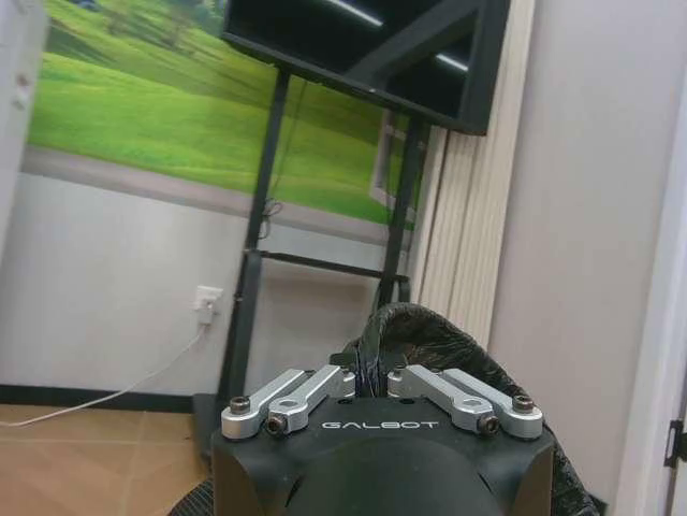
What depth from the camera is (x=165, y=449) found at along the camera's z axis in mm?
1165

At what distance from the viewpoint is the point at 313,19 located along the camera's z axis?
1.27 m

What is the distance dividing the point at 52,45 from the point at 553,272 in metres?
1.76

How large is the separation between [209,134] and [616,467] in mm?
1598

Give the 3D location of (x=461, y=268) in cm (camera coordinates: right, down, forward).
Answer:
(44.7, 1.3, 163.1)

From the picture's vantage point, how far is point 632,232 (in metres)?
1.25

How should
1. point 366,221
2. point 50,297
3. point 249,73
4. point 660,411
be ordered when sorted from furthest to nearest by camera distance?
point 366,221 > point 249,73 > point 50,297 > point 660,411

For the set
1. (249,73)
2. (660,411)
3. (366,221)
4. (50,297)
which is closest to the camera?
(660,411)

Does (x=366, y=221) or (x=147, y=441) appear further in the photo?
(x=366, y=221)

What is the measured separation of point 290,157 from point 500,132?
83.8cm

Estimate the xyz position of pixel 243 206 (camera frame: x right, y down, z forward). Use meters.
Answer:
(-0.354, -0.201, 1.477)

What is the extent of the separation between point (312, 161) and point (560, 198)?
90.3 centimetres

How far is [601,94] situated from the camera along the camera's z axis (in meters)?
1.42

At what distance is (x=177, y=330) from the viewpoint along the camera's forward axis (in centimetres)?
141.9

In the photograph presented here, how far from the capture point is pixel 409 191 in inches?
61.71

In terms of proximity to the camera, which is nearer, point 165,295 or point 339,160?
point 165,295

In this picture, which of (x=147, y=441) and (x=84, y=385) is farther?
(x=84, y=385)

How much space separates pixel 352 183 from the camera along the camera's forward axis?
1617 mm

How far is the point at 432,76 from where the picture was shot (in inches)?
56.67

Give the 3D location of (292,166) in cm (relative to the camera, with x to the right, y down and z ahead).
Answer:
(-18.9, -35.6, 153.2)

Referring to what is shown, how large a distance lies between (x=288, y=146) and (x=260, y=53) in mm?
351

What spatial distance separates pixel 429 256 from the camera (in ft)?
5.20

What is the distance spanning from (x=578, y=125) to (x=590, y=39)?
0.32m
